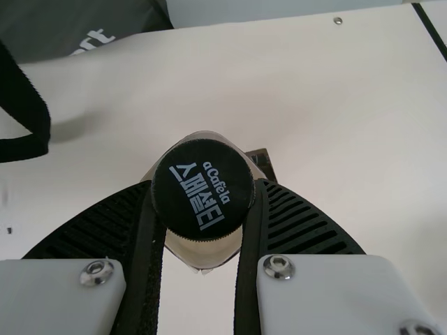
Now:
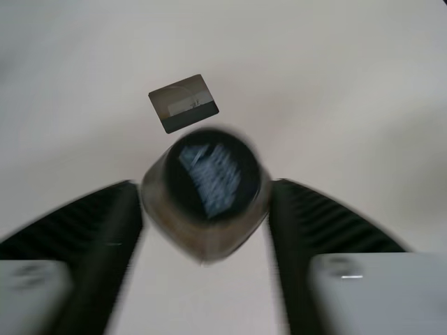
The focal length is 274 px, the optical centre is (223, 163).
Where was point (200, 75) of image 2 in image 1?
[265, 148]
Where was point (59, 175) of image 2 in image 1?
hidden
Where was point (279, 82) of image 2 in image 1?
[331, 166]
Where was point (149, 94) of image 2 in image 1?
hidden
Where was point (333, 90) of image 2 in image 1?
[377, 180]
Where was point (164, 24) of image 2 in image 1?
[240, 98]
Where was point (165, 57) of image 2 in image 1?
[238, 128]
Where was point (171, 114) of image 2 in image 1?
hidden
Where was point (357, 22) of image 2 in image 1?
[402, 122]
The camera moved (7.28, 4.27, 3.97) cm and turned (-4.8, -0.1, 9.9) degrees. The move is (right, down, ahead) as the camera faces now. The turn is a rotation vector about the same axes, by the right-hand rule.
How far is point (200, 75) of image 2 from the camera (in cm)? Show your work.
In image 1: (265, 148)
Lens distortion: small
Corrected for the turn = (265, 148) rotated by (4.8, 0.1, -9.9) degrees = (261, 118)
Shift in x = 261 - 200 = 61 px
Pixels from centre = 261 - 223 = 38 px
Depth = (focal length × move right - pixels from centre × move ahead) / shift = (274 × 7.28 - 38 × 3.97) / 61 = (1994.72 - 150.86) / 61 = 1843.86 / 61 = 30.2 cm
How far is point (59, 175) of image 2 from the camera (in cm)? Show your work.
In image 1: hidden, so can't triangulate
Depth ≈ 26.0 cm
